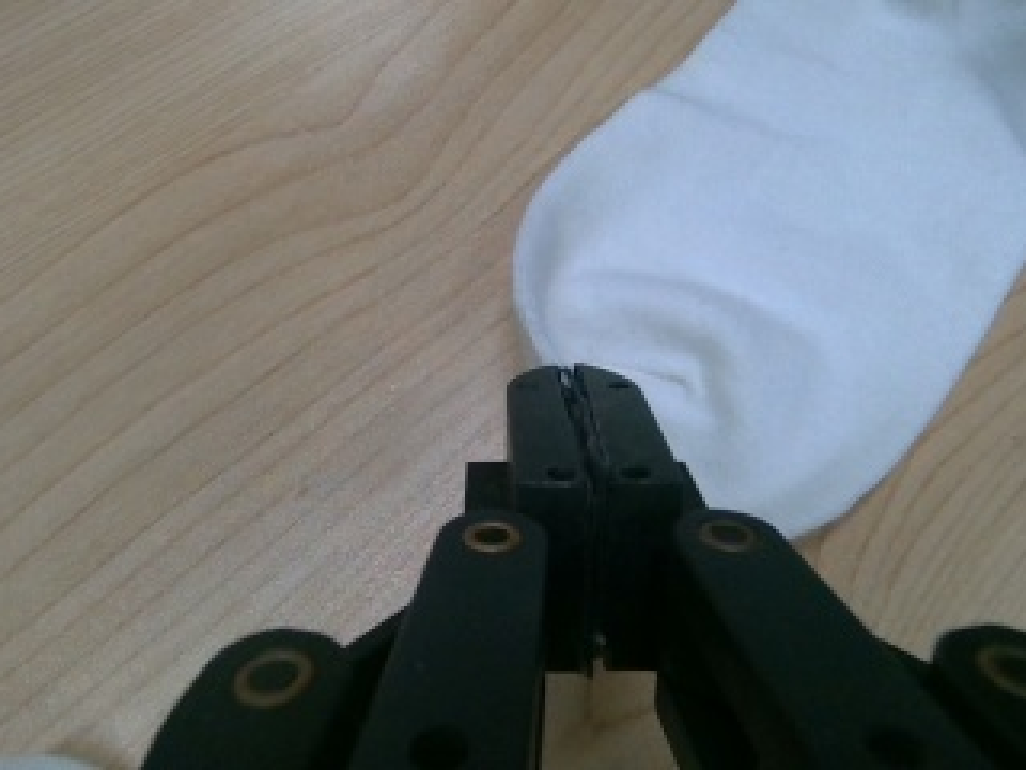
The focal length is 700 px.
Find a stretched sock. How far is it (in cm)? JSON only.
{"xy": [841, 242], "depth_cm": 12.2}
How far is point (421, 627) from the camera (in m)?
0.059
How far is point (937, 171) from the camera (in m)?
0.131
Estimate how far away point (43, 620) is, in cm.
11.3
